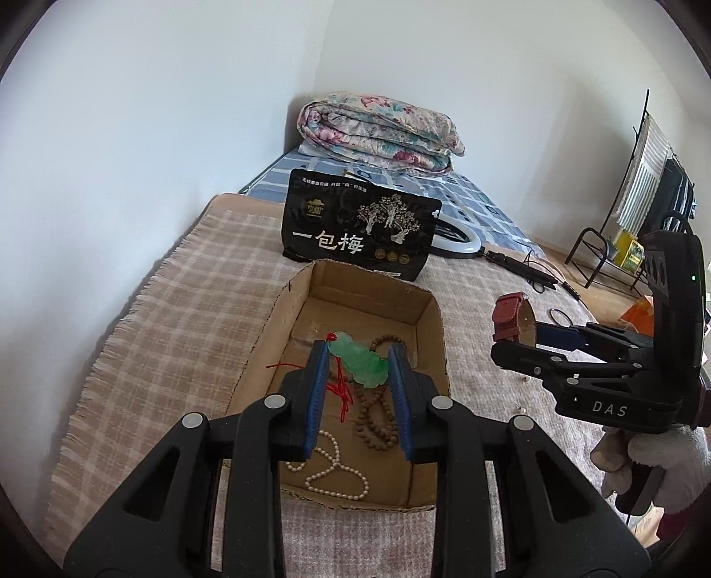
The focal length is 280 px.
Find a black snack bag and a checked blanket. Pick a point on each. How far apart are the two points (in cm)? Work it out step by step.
Black snack bag: at (360, 231), depth ≈ 42.3 cm
Checked blanket: at (177, 329), depth ≈ 27.4 cm
Difference in the image plane ≈ 25.8 cm
Depth difference = 42.3 - 27.4 = 14.9 cm
Distance = √(difference in the image plane² + depth difference²) = √(25.8² + 14.9²) = 29.8 cm
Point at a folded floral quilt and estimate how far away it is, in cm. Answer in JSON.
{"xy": [381, 131], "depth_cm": 104.6}
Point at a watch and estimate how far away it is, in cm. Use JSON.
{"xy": [510, 315], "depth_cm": 16.2}
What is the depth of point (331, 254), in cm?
43.3
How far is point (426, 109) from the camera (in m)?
1.017
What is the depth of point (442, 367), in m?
0.254
